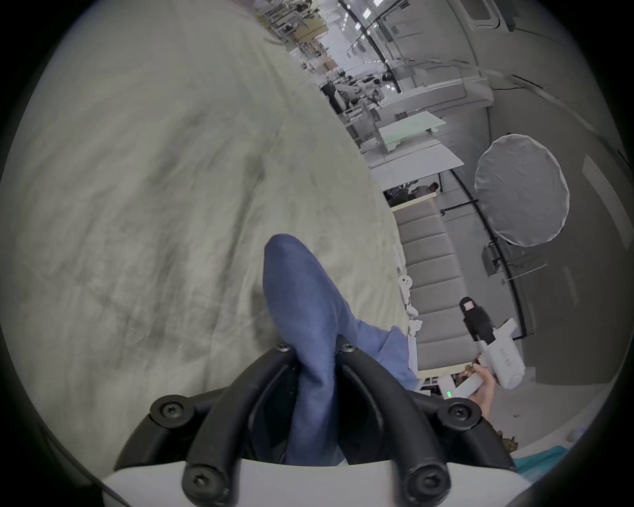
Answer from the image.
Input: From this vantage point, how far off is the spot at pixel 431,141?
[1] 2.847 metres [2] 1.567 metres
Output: [1]
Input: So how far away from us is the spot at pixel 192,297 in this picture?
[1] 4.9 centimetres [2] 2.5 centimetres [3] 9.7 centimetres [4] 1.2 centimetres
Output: [3]
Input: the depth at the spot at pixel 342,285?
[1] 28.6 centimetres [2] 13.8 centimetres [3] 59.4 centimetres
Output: [1]
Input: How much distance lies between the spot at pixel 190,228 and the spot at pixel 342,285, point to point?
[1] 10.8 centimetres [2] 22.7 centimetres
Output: [2]
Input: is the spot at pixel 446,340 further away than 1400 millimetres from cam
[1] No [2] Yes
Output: [1]
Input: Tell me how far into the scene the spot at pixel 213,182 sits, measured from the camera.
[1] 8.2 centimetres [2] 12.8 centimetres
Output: [2]
